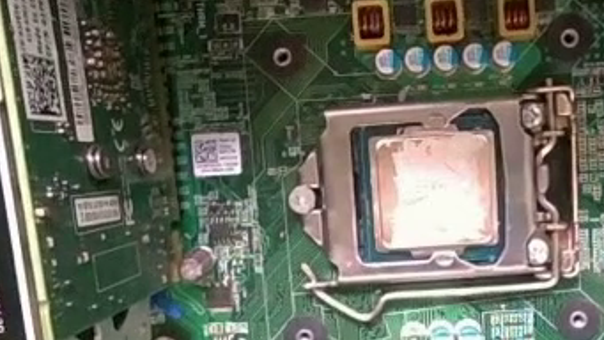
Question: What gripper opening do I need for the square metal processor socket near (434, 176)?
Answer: Somewhere near 3 cm.

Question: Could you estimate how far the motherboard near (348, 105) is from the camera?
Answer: About 18 cm.

